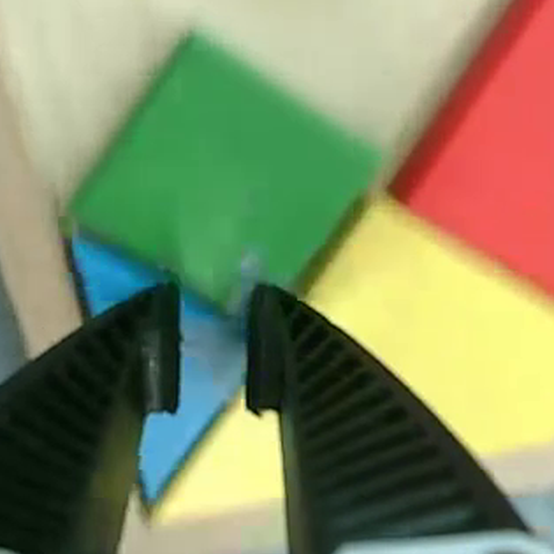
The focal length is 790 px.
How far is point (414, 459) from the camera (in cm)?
8.7
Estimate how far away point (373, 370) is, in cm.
10.0
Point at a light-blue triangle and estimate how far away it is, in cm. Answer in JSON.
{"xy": [215, 361], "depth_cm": 12.7}
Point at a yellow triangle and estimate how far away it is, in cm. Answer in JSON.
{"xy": [516, 371], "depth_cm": 12.9}
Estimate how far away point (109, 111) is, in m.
0.124
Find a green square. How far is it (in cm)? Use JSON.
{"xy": [222, 176], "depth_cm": 12.0}
